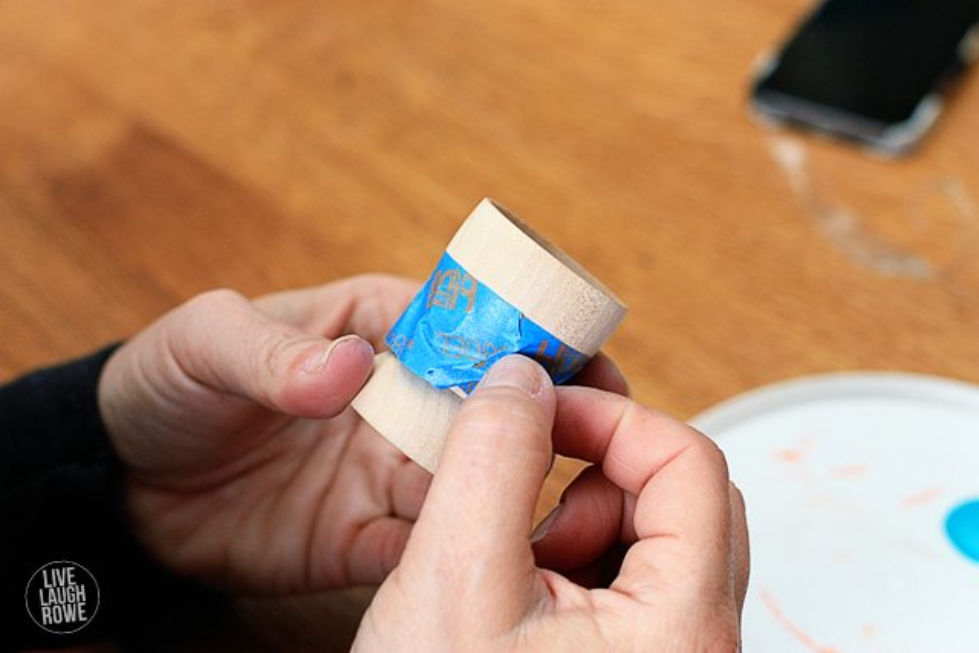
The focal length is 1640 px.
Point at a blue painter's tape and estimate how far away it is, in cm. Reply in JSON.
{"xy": [471, 332], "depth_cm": 38.5}
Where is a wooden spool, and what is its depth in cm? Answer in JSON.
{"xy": [519, 288], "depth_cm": 37.8}
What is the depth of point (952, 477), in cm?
46.6
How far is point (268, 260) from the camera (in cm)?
56.2
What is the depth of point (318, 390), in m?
0.403
